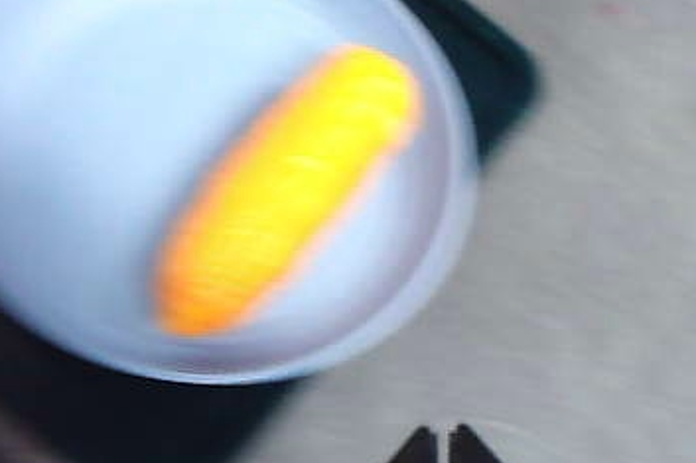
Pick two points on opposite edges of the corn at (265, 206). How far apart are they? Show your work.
True size: about 14.2 cm
Edges: (164, 325), (393, 57)
Size in the image = sqrt((393 - 164)^2 + (325 - 57)^2) = 353 px
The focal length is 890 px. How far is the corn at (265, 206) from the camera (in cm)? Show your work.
Distance from the camera = focal length * true size / size in the image = 890 * 14.2 / 353 = 35.8 cm
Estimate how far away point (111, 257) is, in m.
0.349
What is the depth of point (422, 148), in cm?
37.9
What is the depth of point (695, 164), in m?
0.442
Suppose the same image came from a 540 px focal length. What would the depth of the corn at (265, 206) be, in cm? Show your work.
Distance from the camera = focal length * true size / size in the image = 540 * 14.2 / 353 = 21.7 cm
